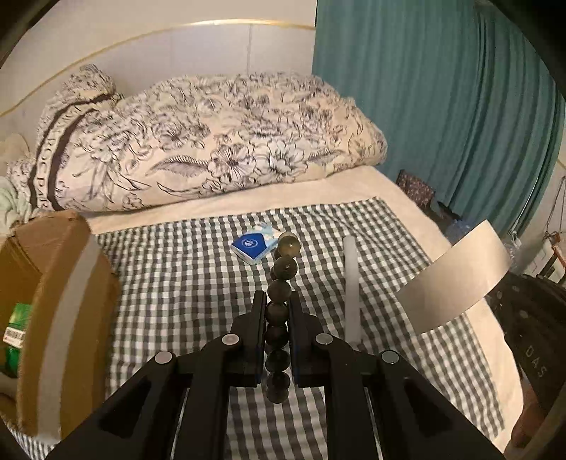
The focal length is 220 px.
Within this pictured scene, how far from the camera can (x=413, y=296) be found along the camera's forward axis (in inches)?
3.86

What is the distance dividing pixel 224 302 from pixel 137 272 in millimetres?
167

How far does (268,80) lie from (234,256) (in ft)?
2.010

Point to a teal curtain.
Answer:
(442,105)

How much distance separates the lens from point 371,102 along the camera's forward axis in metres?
1.072

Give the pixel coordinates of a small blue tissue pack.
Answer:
(255, 243)

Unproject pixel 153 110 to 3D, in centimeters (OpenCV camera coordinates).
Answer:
(-30.4, -33.5, 41.4)

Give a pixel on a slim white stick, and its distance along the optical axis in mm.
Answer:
(351, 283), 312 mm

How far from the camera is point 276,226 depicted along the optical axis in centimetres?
39.9

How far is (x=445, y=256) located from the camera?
0.081 m

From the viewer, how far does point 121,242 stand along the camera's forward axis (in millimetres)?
353

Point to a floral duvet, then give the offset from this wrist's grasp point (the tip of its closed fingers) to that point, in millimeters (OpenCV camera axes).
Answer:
(219,149), offset (-117, -237, 300)

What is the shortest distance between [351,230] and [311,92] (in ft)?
1.593

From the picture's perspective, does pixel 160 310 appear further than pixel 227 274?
No

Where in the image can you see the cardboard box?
[53, 283]

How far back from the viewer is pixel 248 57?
0.784 m

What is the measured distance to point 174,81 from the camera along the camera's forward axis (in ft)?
1.637

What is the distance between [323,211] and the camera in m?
0.430

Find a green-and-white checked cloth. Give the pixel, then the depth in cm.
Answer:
(176, 276), 31.7 cm

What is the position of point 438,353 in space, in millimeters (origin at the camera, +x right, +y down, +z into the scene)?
(235, 159, 216)

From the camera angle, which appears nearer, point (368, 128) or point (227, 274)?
point (227, 274)

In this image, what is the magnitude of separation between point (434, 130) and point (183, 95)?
1799 mm
